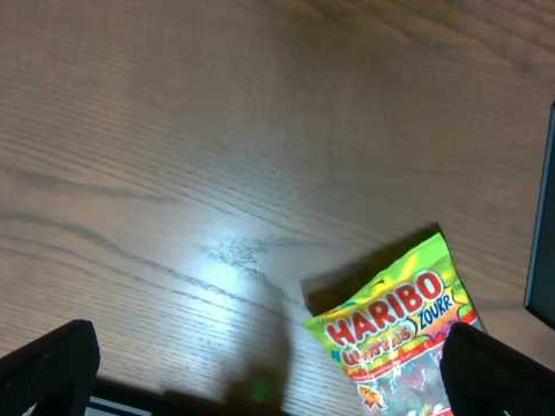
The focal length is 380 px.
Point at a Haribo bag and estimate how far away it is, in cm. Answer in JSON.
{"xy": [383, 333], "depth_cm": 32.5}
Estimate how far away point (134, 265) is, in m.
0.356
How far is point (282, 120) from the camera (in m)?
0.322
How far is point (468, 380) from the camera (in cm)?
8.3
